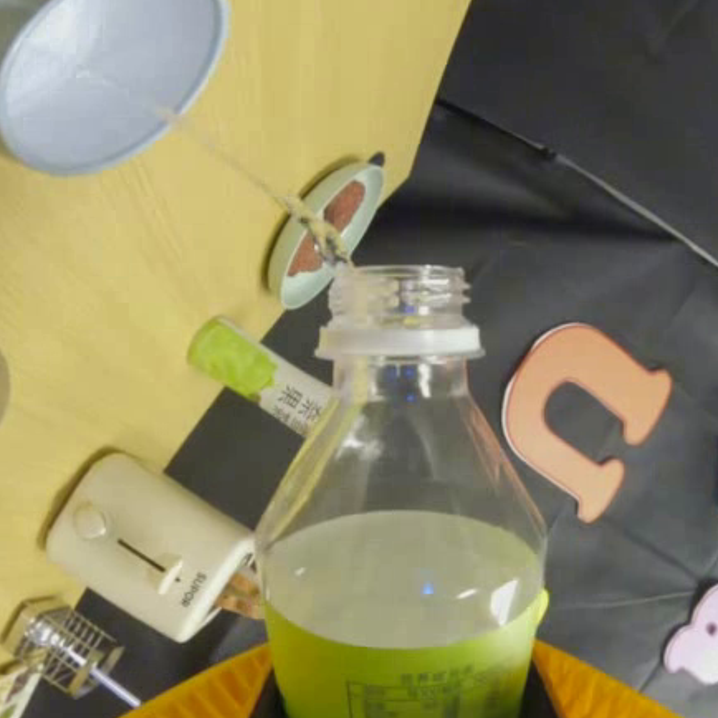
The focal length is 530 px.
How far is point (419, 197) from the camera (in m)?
0.80
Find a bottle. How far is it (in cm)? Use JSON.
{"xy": [397, 540], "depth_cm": 10.1}
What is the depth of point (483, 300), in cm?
81.7
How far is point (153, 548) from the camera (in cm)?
43.6
